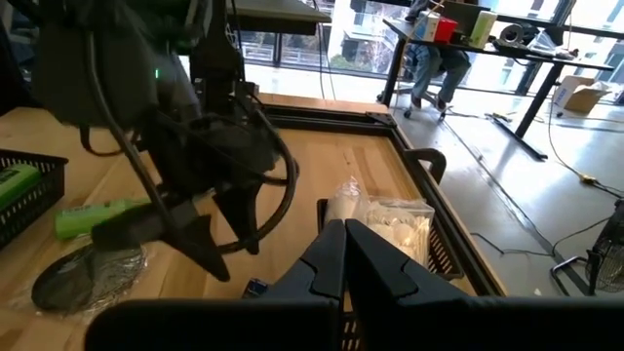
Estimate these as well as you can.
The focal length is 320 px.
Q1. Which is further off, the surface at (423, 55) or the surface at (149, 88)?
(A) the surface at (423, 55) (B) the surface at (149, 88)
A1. (A)

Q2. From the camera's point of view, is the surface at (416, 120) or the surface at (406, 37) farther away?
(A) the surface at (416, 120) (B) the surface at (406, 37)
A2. (A)

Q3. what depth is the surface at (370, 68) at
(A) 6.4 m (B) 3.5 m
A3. (B)

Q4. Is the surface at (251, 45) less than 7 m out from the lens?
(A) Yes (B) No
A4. (A)

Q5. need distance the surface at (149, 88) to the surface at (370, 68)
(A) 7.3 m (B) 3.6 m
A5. (B)

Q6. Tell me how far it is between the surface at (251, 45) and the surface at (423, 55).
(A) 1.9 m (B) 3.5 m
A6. (A)

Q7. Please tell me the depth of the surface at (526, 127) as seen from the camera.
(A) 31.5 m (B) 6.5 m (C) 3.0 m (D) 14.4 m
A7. (C)

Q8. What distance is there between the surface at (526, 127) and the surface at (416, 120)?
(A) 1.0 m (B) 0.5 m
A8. (A)

